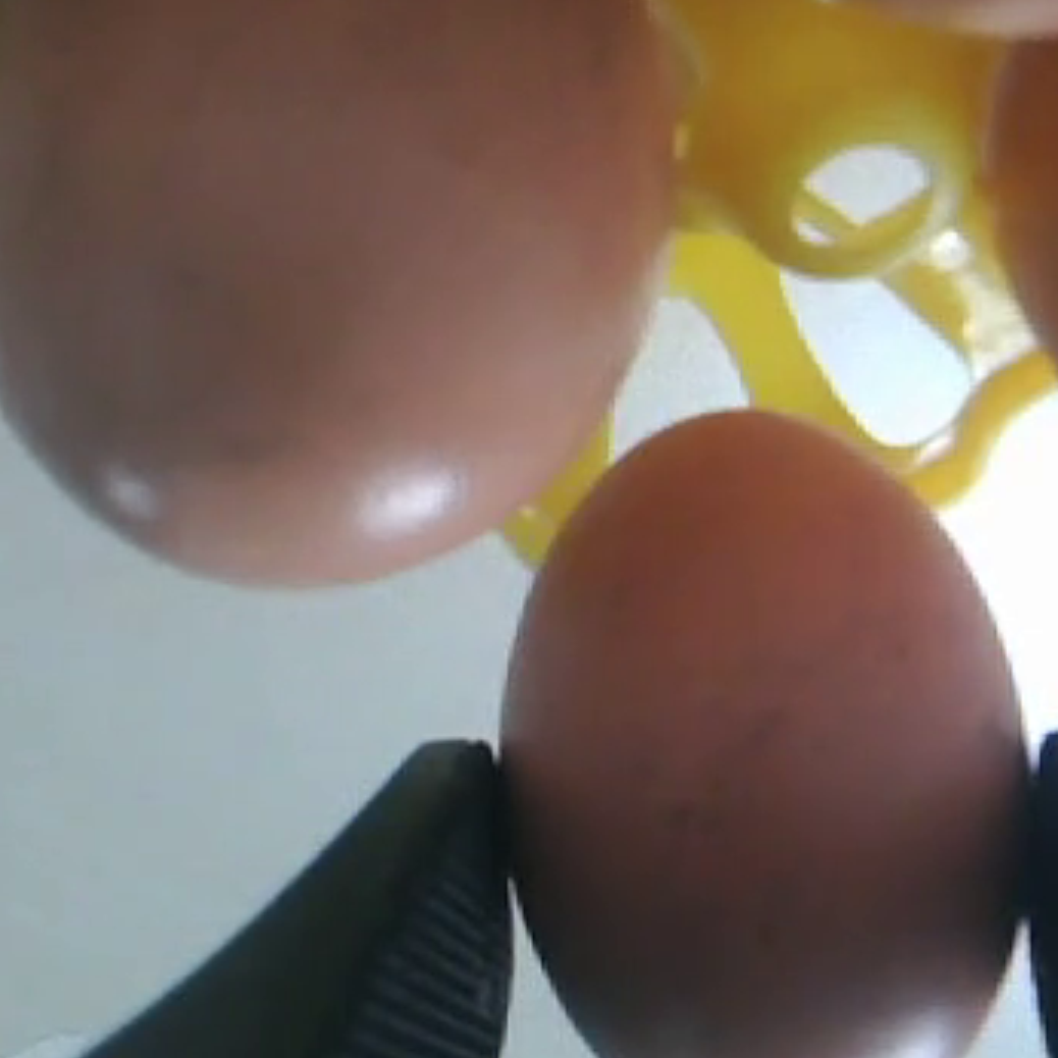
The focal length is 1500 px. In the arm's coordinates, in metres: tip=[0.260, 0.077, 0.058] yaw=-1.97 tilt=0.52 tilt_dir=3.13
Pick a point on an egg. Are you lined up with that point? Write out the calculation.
Egg: pixel (769, 854)
Where the gripper would land: (764, 849)
Offset right in the picture ≈ -0.002 m
Offset up in the picture ≈ 0.019 m
Picture right, in the arm's axes = (cos(yaw), sin(yaw)) = (cos(-1.97), sin(-1.97)) = (-0.389, -0.921)
Picture up, in the arm's axes = (-sin(yaw), cos(yaw)) = (0.921, -0.389)
Move = offset right × picture right + offset up × picture up = -0.002 × (-0.389, -0.921) + 0.019 × (0.921, -0.389) = (0.018, -0.006) m
New position = tip + move = (0.260, 0.077) + (0.018, -0.006) = (0.278, 0.071) m
Length of the move = √(0.018² + (-0.006)²) = 0.019 m
Lined up (within 0.02 m)? 0.019 < 0.02, so yes
